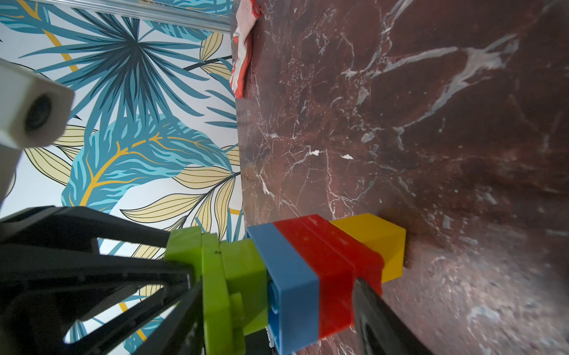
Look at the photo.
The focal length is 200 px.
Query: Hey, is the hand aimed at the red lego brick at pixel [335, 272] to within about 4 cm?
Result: Yes
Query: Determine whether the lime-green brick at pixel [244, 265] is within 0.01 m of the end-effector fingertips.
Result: No
